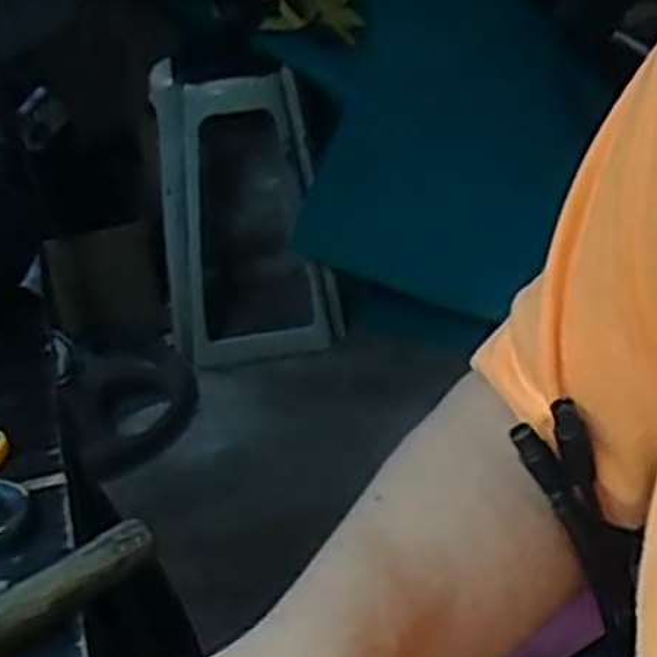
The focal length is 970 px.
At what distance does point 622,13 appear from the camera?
6.128ft

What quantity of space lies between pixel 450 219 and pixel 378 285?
19.7 centimetres

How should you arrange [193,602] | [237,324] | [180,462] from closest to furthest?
[193,602] < [180,462] < [237,324]

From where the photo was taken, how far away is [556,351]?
0.339 metres

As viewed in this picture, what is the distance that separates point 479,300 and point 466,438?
1.592 metres

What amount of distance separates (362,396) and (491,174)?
51.7 centimetres

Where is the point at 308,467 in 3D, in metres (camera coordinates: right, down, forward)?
(-0.034, 0.241, 1.673)

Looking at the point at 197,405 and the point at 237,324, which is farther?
the point at 237,324

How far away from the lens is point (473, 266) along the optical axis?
1940 millimetres

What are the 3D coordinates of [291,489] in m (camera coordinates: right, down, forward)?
(-0.062, 0.269, 1.617)

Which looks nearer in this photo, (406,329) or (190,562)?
(190,562)

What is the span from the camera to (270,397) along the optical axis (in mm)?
1813

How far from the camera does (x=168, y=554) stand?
143.7 cm

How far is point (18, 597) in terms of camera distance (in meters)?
0.389

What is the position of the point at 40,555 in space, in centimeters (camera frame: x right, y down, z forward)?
(-13.3, 10.5, 44.2)

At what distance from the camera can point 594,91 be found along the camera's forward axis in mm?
1997

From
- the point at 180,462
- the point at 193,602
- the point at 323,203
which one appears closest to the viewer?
the point at 193,602

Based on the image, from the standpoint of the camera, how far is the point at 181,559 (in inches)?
56.66

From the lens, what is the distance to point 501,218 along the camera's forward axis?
1947 millimetres

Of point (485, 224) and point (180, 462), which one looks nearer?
point (180, 462)

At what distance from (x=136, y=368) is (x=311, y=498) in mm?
436

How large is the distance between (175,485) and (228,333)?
19.91 inches

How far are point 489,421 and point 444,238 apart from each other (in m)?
1.578
